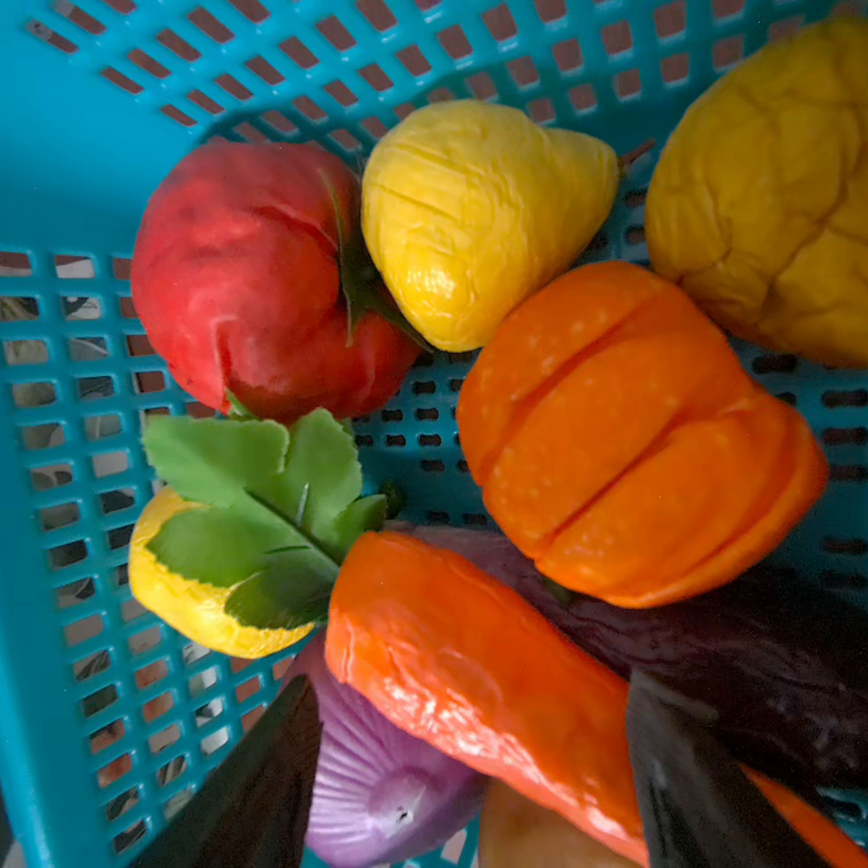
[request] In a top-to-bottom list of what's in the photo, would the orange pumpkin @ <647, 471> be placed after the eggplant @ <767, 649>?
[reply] No.
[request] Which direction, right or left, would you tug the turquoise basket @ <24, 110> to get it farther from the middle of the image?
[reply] Left.
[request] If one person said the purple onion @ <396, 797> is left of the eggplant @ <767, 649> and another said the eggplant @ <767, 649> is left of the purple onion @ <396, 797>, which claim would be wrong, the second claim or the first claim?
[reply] The second claim.
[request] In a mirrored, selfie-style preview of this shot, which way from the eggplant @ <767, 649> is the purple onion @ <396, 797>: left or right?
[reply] Right.
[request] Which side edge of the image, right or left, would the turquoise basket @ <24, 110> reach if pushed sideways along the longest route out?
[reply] Right.
